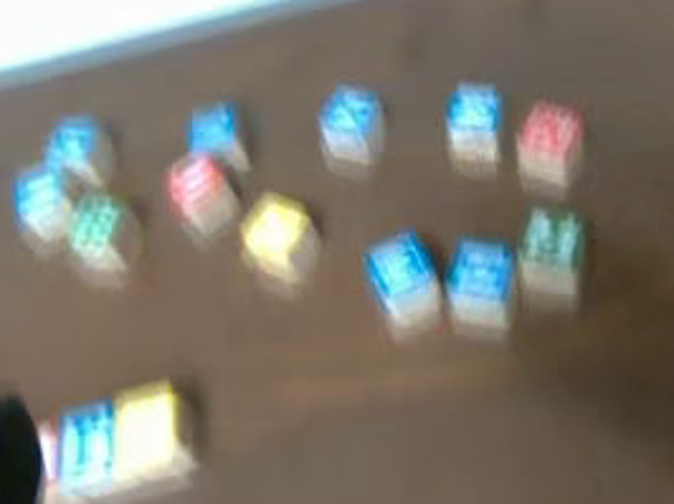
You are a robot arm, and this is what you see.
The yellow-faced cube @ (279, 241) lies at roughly 465 mm from the camera.
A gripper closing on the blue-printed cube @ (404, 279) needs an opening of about 33 mm.
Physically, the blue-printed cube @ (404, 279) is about 51 mm in length.
